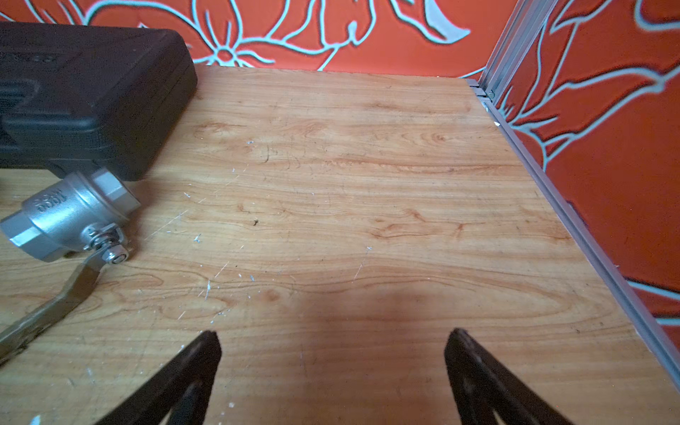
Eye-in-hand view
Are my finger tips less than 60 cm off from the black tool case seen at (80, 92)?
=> Yep
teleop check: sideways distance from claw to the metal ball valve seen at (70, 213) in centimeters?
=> Left: 17.9 cm
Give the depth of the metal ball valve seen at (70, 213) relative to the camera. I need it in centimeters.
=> Roughly 16.1 cm
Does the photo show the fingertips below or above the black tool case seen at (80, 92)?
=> Below
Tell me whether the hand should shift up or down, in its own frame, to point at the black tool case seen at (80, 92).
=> Up
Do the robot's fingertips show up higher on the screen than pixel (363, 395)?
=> Yep
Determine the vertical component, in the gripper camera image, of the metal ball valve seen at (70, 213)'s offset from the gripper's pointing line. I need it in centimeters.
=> Up: 1.2 cm
